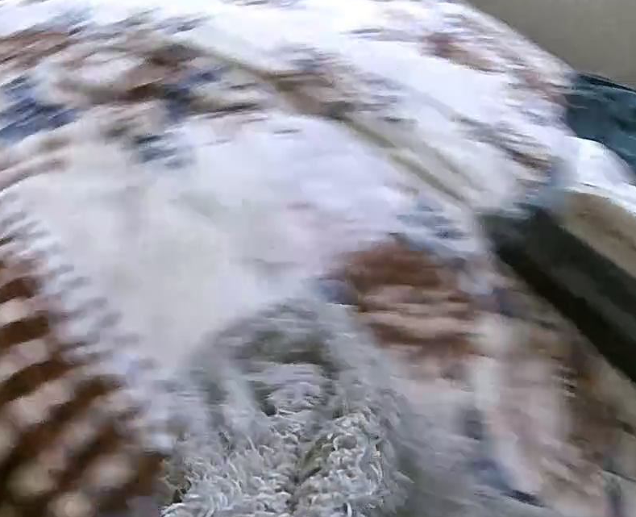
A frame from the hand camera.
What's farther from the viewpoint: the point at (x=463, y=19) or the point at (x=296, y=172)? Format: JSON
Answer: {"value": "point at (x=463, y=19)"}
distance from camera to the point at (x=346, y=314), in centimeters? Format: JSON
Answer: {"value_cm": 43.5}
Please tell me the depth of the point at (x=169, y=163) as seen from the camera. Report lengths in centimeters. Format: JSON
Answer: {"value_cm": 48.5}
